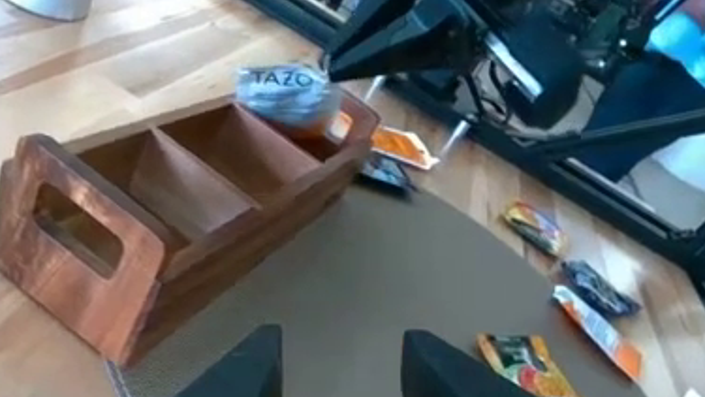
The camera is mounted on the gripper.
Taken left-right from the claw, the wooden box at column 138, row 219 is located 7 centimetres left.
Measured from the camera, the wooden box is 21 centimetres away.
